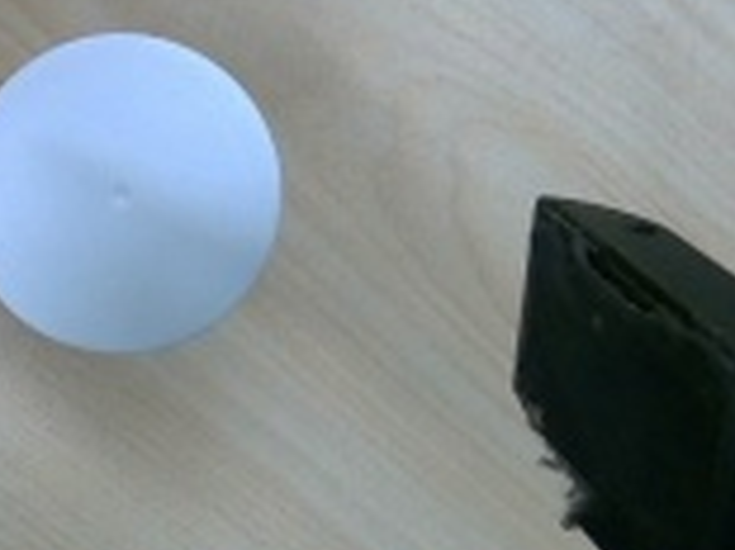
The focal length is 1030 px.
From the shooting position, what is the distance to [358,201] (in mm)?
187

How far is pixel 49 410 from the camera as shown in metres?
0.179

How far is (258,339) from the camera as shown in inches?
7.33

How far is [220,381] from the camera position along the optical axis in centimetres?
18.6

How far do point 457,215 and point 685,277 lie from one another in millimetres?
102

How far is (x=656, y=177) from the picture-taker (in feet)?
0.653

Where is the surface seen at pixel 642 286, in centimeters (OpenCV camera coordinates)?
(2.2, 0.1, 9.1)

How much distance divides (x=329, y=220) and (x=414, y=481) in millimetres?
50

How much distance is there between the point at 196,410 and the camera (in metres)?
0.185

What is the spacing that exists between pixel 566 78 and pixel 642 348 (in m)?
0.112

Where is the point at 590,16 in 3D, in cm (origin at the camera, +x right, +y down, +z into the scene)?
(3.8, -4.6, 19.2)

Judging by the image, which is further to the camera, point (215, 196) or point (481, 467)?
point (481, 467)

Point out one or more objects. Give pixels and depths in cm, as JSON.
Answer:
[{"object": "white-topped bottle", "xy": [120, 192], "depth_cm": 12.4}]

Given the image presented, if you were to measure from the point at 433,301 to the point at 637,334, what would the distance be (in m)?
0.104

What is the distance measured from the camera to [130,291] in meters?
0.126

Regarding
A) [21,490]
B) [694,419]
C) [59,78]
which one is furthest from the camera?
[21,490]

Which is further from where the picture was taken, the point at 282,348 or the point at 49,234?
the point at 282,348

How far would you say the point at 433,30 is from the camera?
18.6cm
